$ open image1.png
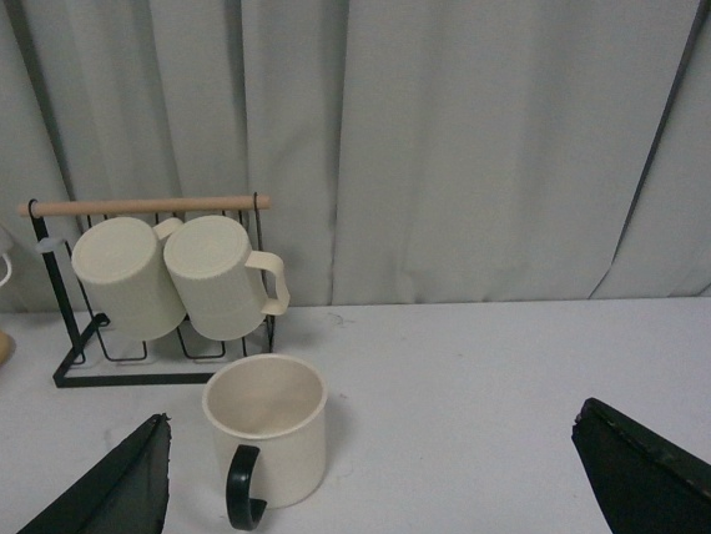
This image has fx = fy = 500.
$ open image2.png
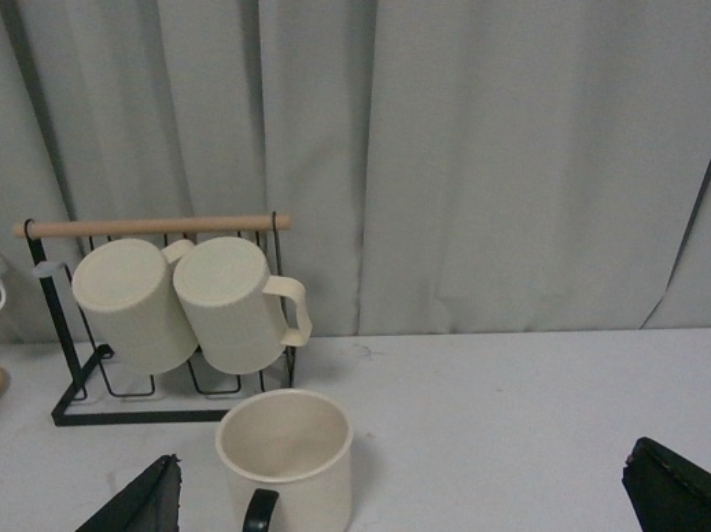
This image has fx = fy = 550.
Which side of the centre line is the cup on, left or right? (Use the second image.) left
